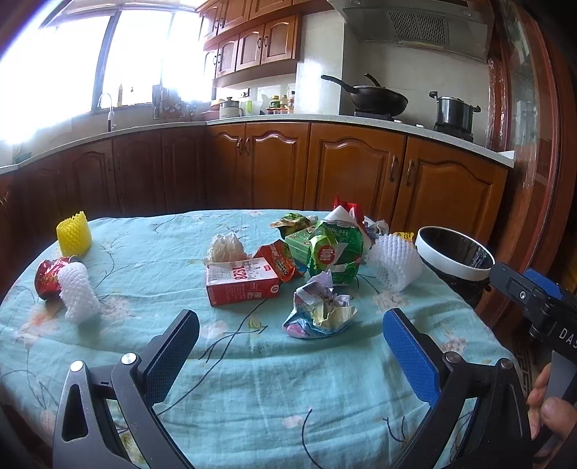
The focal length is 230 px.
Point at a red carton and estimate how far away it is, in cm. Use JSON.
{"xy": [241, 285], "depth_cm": 27.0}
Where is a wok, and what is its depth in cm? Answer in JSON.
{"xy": [375, 97], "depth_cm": 89.1}
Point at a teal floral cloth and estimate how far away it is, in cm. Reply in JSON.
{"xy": [252, 378], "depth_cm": 18.4}
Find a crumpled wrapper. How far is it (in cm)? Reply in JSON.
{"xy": [317, 312], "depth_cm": 22.4}
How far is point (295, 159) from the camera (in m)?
1.131
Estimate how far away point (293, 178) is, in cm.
118.5
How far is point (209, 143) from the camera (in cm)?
147.8
